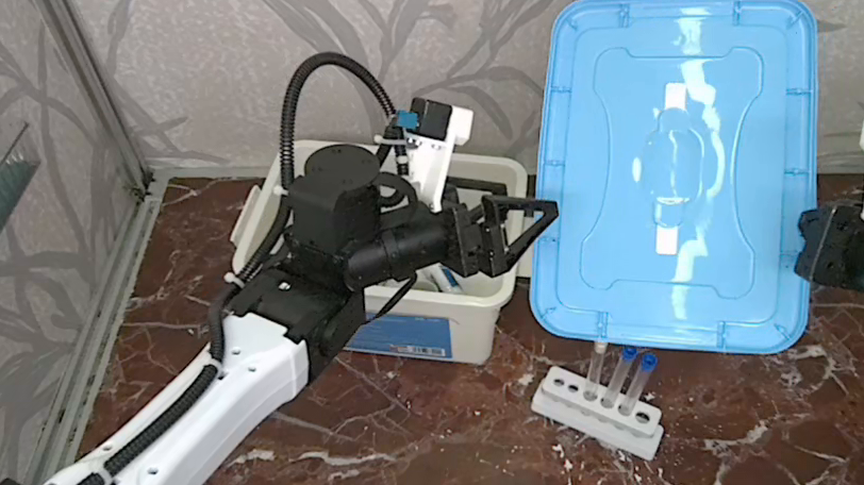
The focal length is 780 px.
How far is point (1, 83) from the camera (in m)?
0.952
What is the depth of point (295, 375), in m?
0.564
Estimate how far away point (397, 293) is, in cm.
71.5
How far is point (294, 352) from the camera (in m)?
0.555
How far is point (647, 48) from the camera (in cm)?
77.0
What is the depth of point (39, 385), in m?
1.027
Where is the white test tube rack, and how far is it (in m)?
(632, 424), 0.924 m
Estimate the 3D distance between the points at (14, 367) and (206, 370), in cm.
60.2
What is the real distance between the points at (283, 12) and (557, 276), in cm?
58.0
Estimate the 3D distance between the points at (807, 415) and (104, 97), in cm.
105.8
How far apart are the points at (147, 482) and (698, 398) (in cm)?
72.5
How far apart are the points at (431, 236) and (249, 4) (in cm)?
57.1
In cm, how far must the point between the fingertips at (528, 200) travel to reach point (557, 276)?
7.9
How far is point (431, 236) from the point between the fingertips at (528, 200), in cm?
11.4
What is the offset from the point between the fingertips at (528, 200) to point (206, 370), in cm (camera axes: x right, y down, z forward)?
-22.9, 12.5, -20.7
